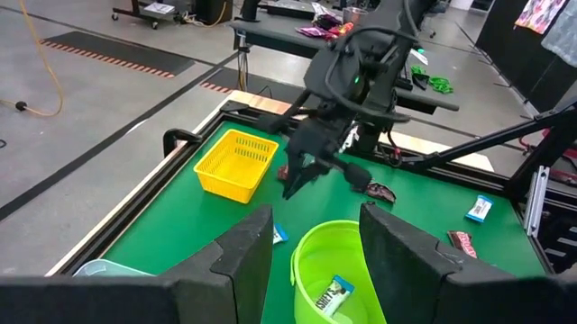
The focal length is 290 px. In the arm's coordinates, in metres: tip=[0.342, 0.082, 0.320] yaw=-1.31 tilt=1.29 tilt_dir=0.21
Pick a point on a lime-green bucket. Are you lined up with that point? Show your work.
Lime-green bucket: at (327, 255)
Going straight down, the gripper lands: below the picture
Offset right in the picture: about 0.085 m
Offset up in the picture: about 0.181 m
Picture right, in the arm's axes = (cos(yaw), sin(yaw)) = (cos(-1.31), sin(-1.31)) = (0.258, -0.966)
Picture up, in the arm's axes = (-sin(yaw), cos(yaw)) = (0.966, 0.258)
Move = offset right * picture right + offset up * picture up = 0.085 * (0.258, -0.966) + 0.181 * (0.966, 0.258) = (0.197, -0.035) m
Target = tip + move = (0.342, 0.082) + (0.197, -0.035) = (0.539, 0.047) m
Length of the move = sqrt(0.197^2 + (-0.035)^2) = 0.200 m
Lined up (within 0.02 m)? 0.200 >= 0.02, so no
